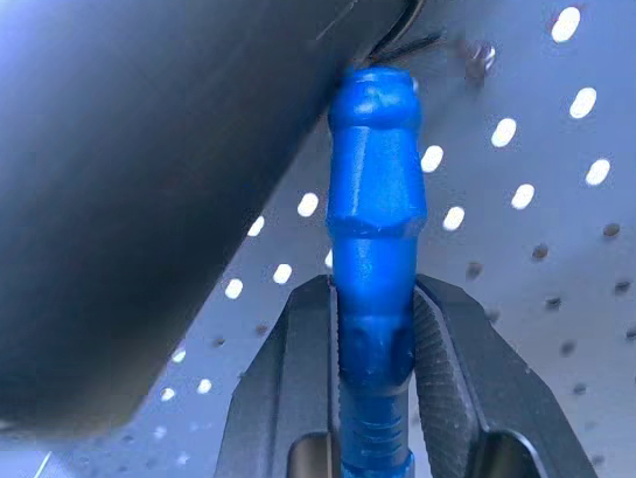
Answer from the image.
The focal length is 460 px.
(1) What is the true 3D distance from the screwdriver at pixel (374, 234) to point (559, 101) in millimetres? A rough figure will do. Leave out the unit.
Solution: 71
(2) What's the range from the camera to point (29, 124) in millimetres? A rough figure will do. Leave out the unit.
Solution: 69
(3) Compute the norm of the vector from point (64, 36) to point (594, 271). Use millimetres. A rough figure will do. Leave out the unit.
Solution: 148
